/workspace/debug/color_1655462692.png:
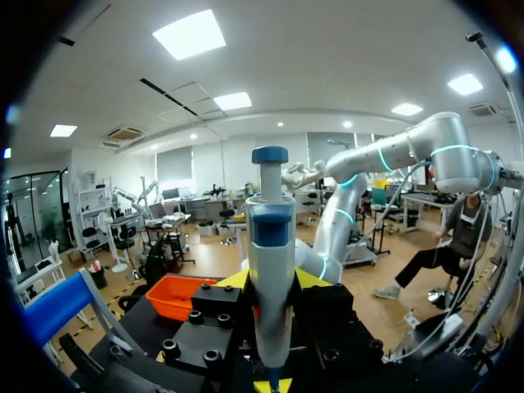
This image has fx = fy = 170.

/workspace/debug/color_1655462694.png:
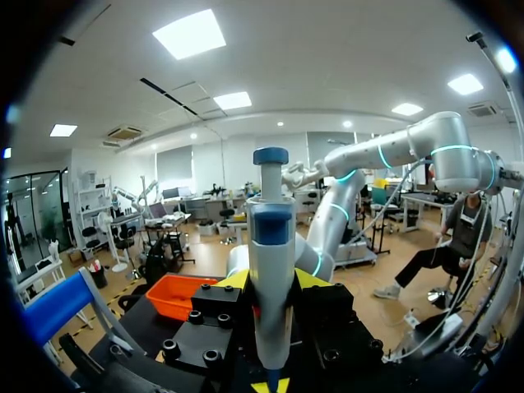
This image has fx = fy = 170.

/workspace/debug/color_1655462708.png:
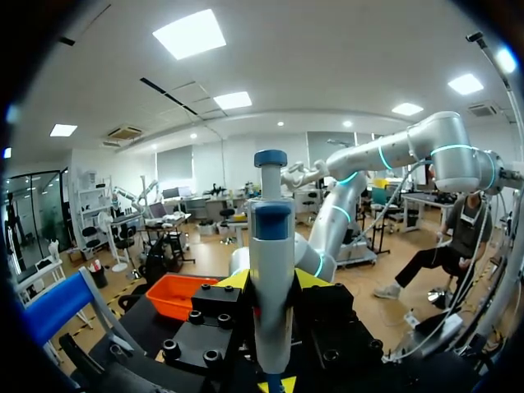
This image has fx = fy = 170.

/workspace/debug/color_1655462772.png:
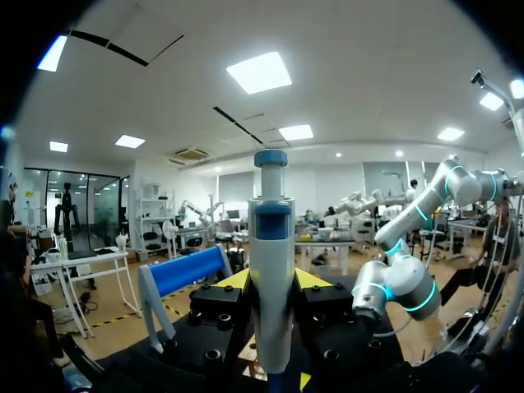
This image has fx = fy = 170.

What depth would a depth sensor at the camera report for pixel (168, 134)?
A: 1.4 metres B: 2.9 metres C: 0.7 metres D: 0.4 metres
B

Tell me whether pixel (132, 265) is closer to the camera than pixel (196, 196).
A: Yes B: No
A

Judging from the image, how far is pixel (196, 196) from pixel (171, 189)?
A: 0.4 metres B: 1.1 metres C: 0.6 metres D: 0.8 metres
B

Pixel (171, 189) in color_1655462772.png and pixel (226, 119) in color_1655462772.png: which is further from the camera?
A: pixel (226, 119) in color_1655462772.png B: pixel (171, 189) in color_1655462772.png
B

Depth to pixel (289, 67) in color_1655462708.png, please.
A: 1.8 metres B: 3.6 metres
A

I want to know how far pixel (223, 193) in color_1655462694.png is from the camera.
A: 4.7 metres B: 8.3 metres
A

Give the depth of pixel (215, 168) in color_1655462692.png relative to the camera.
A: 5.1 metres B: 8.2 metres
A

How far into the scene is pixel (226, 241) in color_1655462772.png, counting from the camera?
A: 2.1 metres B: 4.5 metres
A

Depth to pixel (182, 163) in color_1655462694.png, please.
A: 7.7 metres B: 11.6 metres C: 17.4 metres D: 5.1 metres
D

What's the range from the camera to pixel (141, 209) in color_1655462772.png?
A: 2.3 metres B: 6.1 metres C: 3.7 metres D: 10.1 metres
C

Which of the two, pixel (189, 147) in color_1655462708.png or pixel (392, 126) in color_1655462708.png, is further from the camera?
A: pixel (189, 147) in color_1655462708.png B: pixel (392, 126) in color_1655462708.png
A

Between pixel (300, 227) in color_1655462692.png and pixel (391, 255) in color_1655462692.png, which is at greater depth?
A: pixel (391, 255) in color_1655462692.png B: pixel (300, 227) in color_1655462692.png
B

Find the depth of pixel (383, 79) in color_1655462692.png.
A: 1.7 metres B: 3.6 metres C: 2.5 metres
A

